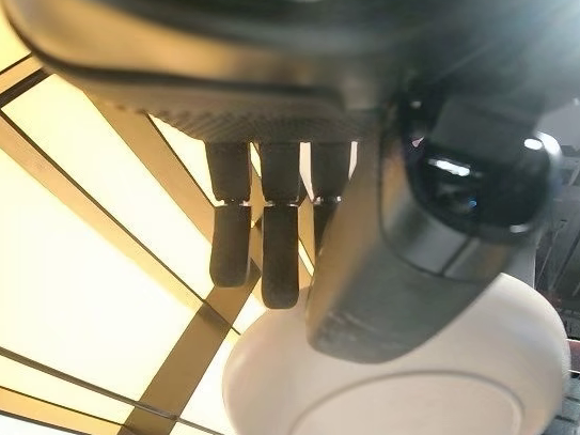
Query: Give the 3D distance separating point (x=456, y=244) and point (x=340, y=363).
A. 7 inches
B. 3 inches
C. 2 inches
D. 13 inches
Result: B. 3 inches
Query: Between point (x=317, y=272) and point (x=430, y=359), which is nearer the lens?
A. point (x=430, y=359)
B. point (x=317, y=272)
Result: B. point (x=317, y=272)
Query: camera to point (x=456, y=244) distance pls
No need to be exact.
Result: 2 inches
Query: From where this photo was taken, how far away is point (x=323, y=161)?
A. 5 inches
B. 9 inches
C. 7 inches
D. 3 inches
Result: A. 5 inches
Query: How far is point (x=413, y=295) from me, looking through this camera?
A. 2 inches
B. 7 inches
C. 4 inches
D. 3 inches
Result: D. 3 inches
